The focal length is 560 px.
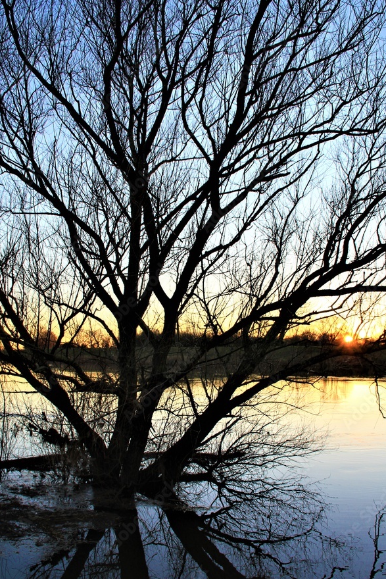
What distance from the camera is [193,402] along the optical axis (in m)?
5.59

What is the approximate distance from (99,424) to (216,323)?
1547 millimetres

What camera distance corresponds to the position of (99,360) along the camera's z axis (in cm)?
560

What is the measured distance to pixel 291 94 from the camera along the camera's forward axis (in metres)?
5.94

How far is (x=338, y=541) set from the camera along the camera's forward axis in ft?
14.9

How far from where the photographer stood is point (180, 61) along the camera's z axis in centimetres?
589

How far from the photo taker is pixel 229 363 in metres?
5.69

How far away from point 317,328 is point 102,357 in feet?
7.40

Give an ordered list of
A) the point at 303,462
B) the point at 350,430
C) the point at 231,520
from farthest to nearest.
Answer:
the point at 350,430, the point at 303,462, the point at 231,520

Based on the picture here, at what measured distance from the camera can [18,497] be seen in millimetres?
5349

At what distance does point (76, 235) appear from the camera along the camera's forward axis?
5.56 metres

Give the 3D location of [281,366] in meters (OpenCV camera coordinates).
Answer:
(0.93, 0.81, 5.90)

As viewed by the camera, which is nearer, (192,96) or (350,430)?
(192,96)

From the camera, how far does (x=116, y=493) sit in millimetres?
5419

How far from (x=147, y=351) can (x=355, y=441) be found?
11.4 feet

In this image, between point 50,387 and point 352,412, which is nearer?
point 50,387

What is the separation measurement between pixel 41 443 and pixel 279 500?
2601 millimetres

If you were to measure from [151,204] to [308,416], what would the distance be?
435 cm

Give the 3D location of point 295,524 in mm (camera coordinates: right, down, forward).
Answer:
(924, 2111, 5016)

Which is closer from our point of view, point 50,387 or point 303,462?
point 50,387

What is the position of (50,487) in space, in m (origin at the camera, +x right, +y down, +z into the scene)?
(-1.45, 2.01, 5.65)

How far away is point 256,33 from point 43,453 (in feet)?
16.4

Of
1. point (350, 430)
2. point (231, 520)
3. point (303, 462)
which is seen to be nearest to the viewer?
point (231, 520)
